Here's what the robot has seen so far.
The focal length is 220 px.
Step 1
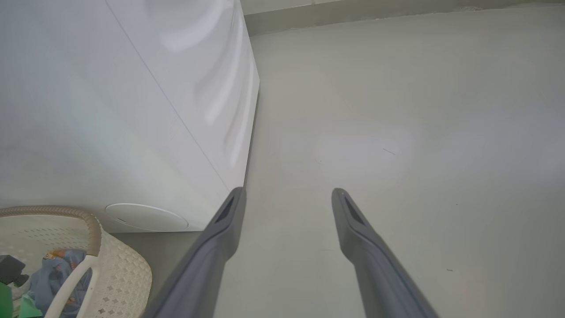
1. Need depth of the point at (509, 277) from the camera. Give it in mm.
251 mm
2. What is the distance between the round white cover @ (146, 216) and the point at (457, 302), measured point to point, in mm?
419 mm
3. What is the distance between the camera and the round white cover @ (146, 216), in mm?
303 mm
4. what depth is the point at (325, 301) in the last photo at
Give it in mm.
266 mm
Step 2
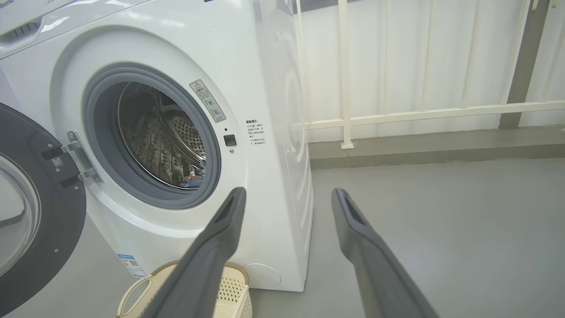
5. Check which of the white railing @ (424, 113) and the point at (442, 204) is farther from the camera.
the white railing @ (424, 113)
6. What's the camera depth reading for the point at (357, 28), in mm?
1082 mm
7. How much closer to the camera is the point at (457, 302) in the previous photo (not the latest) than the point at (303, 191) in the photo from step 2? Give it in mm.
439 mm
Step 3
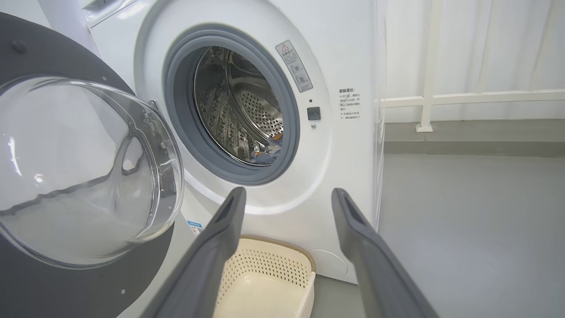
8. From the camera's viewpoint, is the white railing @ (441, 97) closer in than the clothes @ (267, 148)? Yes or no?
no
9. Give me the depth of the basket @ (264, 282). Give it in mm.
645 mm
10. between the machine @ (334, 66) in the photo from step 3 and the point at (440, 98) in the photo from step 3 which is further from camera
the point at (440, 98) in the photo from step 3
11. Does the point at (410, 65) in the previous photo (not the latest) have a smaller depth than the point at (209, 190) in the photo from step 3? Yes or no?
no
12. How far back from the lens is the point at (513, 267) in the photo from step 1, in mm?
255 mm
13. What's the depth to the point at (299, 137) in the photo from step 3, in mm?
420 mm
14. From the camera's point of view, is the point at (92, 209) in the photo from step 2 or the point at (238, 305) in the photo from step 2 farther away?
the point at (92, 209) in the photo from step 2
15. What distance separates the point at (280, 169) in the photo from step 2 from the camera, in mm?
425 mm
